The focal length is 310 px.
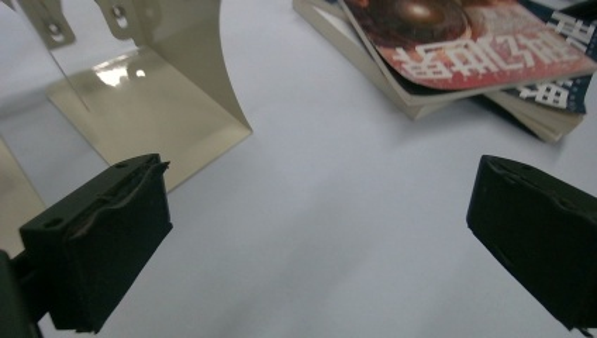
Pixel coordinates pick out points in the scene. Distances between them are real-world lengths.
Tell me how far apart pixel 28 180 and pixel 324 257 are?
18.2 centimetres

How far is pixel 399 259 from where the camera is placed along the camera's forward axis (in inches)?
6.95

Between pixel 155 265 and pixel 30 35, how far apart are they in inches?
9.60

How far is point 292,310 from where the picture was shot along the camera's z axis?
156 millimetres

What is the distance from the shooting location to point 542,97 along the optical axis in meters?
0.236

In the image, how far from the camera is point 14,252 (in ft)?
0.514

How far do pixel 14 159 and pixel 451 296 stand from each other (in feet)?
0.896

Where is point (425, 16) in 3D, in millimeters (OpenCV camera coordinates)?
(118, -139, 277)

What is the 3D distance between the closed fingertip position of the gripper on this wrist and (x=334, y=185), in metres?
0.091

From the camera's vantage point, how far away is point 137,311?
5.87 inches

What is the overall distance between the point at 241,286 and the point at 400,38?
8.88 inches

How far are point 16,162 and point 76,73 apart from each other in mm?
86

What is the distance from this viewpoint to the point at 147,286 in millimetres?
156

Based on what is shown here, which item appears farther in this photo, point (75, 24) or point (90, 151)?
point (75, 24)

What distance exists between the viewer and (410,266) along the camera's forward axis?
0.175 metres

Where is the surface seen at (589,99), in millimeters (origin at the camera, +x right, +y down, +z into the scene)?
(272, -64, 282)

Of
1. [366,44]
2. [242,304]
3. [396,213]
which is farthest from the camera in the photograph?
[366,44]

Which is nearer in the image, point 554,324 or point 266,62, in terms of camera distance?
point 554,324

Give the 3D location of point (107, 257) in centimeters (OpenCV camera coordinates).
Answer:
(-4.0, 1.9, 6.4)

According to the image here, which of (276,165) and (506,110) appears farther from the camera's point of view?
(506,110)

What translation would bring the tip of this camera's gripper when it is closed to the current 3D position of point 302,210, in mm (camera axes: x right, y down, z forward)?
(-7, 20, 77)

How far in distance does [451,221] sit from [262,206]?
0.120 metres

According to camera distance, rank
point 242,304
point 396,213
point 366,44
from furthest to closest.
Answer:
point 366,44
point 396,213
point 242,304

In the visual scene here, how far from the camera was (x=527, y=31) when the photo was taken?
27.9cm

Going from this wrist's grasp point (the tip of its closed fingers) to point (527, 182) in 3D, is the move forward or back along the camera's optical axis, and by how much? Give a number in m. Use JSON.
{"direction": "back", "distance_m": 0.040}

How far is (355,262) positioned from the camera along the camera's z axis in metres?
0.173

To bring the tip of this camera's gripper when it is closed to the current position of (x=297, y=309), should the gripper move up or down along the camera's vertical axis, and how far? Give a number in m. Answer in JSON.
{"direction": "down", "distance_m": 0.066}
